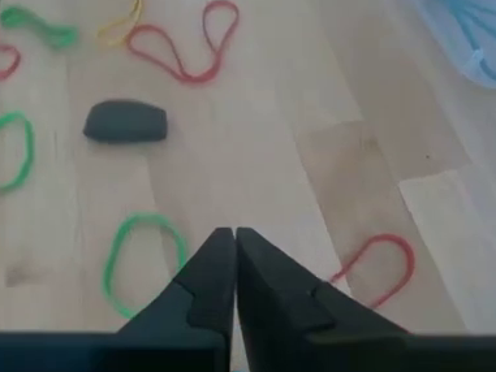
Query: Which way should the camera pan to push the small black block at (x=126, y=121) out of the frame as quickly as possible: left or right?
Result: Right.
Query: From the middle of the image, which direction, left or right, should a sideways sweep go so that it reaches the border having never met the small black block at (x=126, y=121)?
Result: Right.
